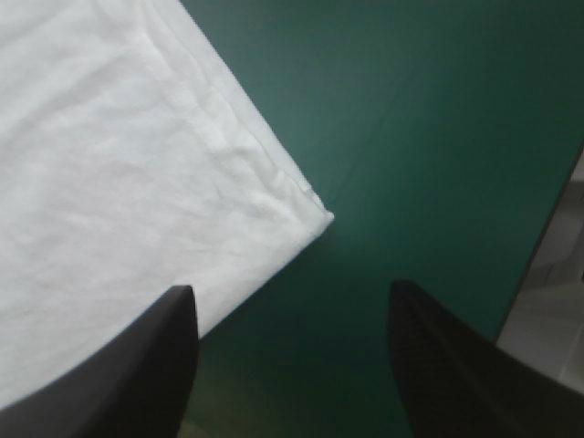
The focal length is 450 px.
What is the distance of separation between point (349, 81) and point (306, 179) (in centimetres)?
4.9

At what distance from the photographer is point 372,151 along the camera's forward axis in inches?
8.15

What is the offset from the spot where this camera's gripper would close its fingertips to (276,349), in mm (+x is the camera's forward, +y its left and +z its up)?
(82, 7, -37)

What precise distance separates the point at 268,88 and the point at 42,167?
0.10m

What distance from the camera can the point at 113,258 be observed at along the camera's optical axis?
199mm

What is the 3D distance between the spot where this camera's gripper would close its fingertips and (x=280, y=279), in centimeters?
8.3

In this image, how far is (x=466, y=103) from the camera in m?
0.21

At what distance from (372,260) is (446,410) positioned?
12.5 cm

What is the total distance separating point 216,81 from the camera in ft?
0.68

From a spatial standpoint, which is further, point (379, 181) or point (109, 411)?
point (379, 181)

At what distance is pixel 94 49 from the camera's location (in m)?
0.20

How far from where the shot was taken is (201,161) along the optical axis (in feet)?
0.67

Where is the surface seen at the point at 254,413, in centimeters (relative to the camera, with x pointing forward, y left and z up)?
(20.1, 1.5, -9.6)

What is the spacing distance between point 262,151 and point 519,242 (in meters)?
0.13

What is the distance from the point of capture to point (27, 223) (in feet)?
0.64

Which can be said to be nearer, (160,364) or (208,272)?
(160,364)

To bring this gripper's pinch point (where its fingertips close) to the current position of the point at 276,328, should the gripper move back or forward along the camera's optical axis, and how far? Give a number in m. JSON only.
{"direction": "forward", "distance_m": 0.082}

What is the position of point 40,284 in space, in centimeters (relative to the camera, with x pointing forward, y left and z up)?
(19.6, 10.6, -3.8)

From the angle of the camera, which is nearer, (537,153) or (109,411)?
(109,411)

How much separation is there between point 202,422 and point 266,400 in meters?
0.03

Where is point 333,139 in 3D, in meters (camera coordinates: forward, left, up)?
(0.206, -0.021, 0.026)

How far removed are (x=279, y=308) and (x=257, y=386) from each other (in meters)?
0.04

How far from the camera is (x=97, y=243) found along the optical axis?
199 mm

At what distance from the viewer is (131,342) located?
87 mm

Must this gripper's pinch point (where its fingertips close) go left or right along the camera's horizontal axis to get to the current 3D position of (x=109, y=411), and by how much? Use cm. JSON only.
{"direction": "left", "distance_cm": 2.8}
